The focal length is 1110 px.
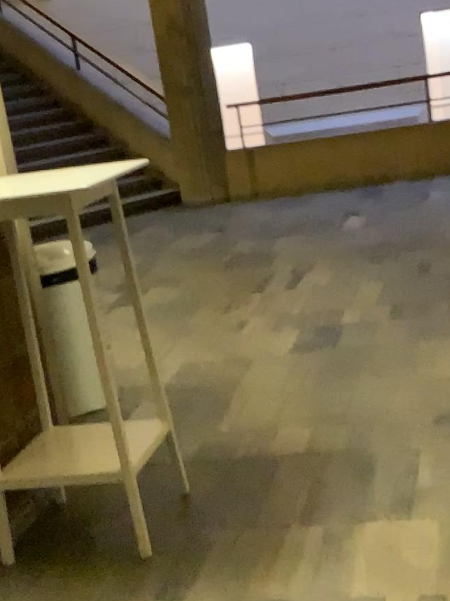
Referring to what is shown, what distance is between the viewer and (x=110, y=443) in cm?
364

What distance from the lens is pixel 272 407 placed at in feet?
15.2

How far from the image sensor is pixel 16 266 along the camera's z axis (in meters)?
3.60

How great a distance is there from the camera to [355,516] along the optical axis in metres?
3.50

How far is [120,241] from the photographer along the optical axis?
3767mm

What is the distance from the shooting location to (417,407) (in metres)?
4.37
